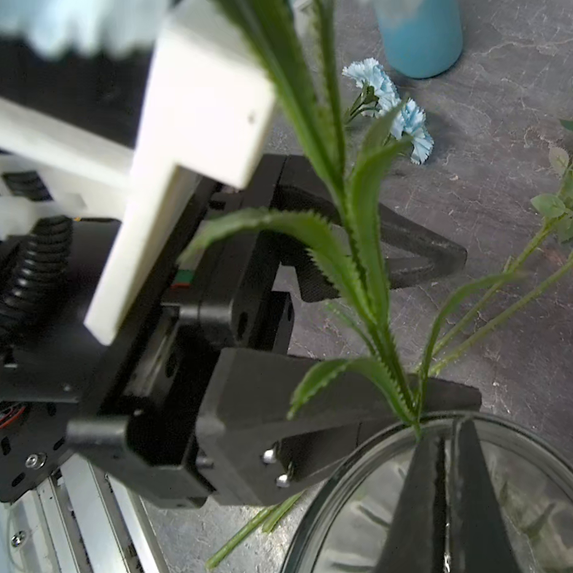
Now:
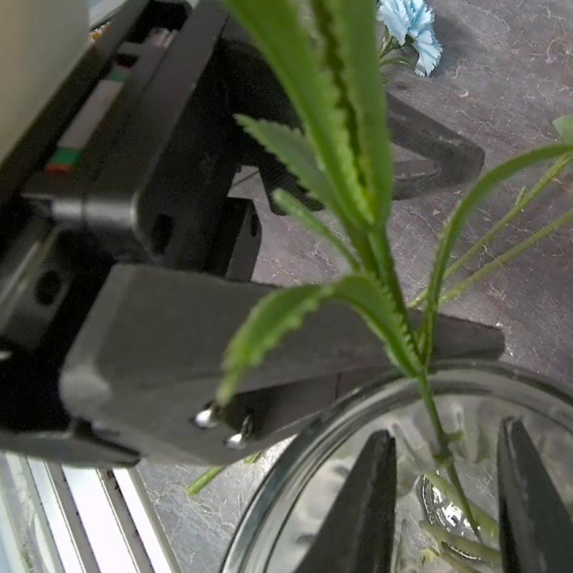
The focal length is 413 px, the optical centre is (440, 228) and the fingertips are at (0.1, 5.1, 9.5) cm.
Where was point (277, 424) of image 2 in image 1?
[312, 469]
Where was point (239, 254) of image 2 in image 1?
[280, 335]
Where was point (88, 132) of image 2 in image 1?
[198, 258]
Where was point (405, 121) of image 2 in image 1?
[405, 232]
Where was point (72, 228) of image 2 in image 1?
[190, 324]
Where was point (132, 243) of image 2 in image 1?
[225, 333]
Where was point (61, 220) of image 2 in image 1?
[183, 319]
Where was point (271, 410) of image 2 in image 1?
[308, 457]
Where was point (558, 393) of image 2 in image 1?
[520, 432]
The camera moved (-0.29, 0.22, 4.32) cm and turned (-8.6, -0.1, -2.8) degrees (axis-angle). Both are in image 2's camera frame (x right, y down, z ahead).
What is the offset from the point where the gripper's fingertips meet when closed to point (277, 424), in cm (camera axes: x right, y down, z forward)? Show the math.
In image 1: (312, 469)
Lens distortion: small, but non-square pixels can throw off triangulation
Estimated depth ≈ 10.2 cm
Right of the camera ≈ -4.0 cm
Down from the camera ≈ 4.5 cm
From the fingertips = (right, down, depth) - fingertips = (-4.0, 4.5, 10.2) - (0.1, 5.1, 9.5) = (-4.1, -0.6, 0.7) cm
Between the fingers? maybe
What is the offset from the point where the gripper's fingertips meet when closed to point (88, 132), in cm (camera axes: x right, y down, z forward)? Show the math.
In image 1: (198, 258)
Lens distortion: small
Corrected for the turn = (198, 258) rotated by (8.6, 0.1, 2.8) degrees = (199, 184)
Shift in x = 199 - 88 = 111 px
Pixels from centre = 199 - 440 = -241 px
Depth = (focal length × move right - pixels from centre × move ahead) / shift = (413 × (-0.29) - (-241) × 4.32) / 111 = (-119.77 - (-1041.12)) / 111 = 921.35 / 111 = 8.3 cm
Right of the camera = (x - centre x) × depth / focal length = (88 - 440) × 8.3 / 413 = -7.1 cm
Down from the camera = (y - centre y) × depth / focal length = (132 - 228) × 8.3 / 413 = -1.9 cm
From the fingertips = (right, down, depth) - fingertips = (-7.1, -1.9, 8.3) - (0.1, 5.1, 9.5) = (-7.2, -7.0, -1.2) cm
Between the fingers? no
